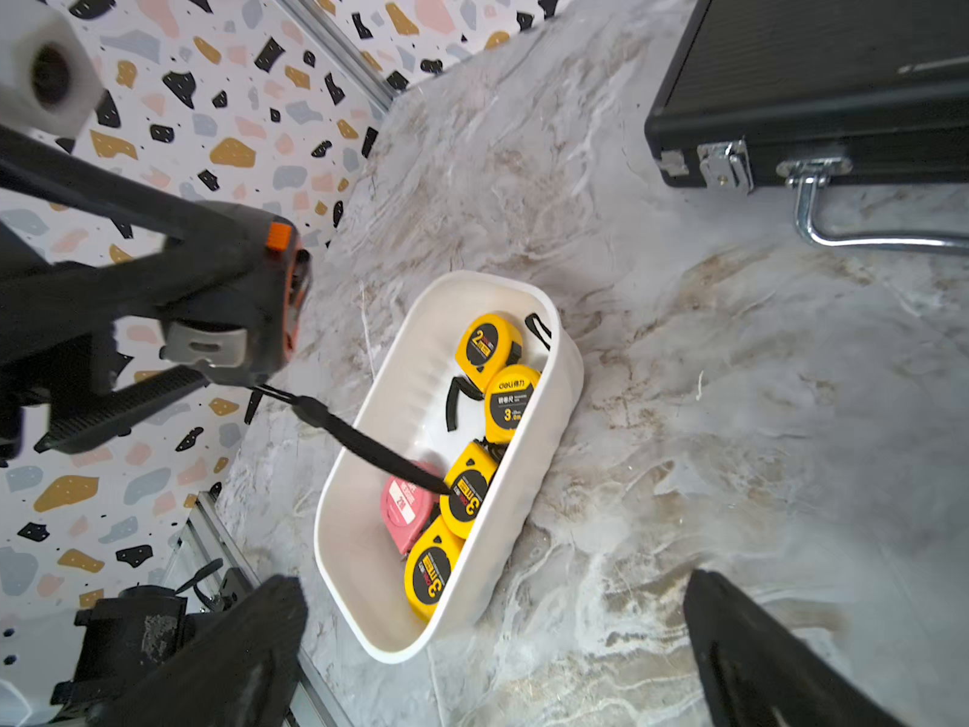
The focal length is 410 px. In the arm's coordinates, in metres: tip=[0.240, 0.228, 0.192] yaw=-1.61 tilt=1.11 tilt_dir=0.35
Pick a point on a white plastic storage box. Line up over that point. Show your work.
White plastic storage box: pixel (565, 377)
Where the gripper would land: (698, 606)
Gap right in the picture ≈ -0.044 m
Gap up in the picture ≈ 0.121 m
Picture right, in the arm's axes = (cos(yaw), sin(yaw)) = (cos(-1.61), sin(-1.61)) = (-0.039, -0.999)
Picture up, in the arm's axes = (-sin(yaw), cos(yaw)) = (0.999, -0.039)
Move = gap right × picture right + gap up × picture up = -0.044 × (-0.039, -0.999) + 0.121 × (0.999, -0.039) = (0.123, 0.039) m
Goal = tip + move = (0.240, 0.228) + (0.123, 0.039) = (0.363, 0.267) m
Distance to move = √(0.123² + 0.039²) = 0.129 m
Lined up to begin with (within 0.02 m)? 0.129 ≥ 0.02, so no
